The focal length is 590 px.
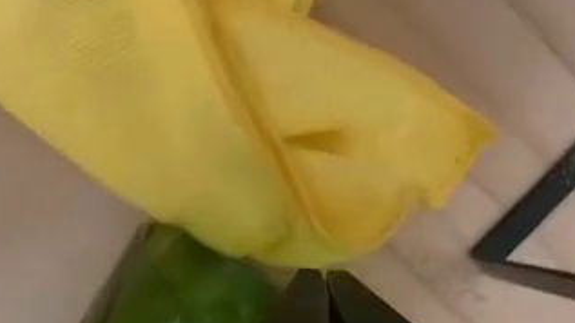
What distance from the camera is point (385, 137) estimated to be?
0.183m

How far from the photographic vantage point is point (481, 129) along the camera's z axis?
0.198 meters

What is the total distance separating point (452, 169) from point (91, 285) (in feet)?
0.417

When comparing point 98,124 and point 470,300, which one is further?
point 470,300

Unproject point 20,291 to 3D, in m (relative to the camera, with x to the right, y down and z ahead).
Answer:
(-0.090, 0.044, 0.195)

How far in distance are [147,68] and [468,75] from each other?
113 millimetres

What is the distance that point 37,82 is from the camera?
0.181 metres

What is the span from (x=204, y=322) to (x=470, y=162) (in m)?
0.103

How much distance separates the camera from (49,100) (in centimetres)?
18.2

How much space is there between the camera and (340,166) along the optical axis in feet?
0.543

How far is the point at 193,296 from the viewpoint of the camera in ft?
0.574

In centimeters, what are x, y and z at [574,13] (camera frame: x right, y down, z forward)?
(10.5, -5.4, 22.0)

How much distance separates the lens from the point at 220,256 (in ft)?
0.598

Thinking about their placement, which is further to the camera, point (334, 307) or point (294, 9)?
point (294, 9)

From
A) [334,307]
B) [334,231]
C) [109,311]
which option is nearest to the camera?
[334,307]

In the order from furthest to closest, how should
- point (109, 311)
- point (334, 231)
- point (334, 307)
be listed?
point (109, 311)
point (334, 231)
point (334, 307)

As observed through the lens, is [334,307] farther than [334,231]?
No

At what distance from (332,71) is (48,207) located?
0.106 metres

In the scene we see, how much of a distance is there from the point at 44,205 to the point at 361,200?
0.357 feet

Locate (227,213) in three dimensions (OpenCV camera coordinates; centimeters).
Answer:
(-1.8, 1.6, 17.6)

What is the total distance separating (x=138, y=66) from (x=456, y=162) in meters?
0.106

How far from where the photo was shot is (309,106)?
0.170 m

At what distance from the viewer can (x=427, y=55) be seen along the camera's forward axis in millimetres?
213
